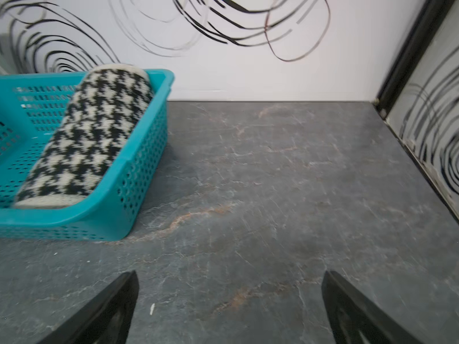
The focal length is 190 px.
Query: Give the horizontal offset in the image from the fingertips to the cloth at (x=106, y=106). A rough figure will do.
Result: About 169 mm left, I think.
Query: Please estimate how far the cloth lies ahead of the gripper tips along its pointing axis. A rough figure will do.
Result: 204 mm.
Query: Which vertical way does the arm shift, in its camera's picture, to aim straight at the cloth?
Result: Go up to aim at the cloth.
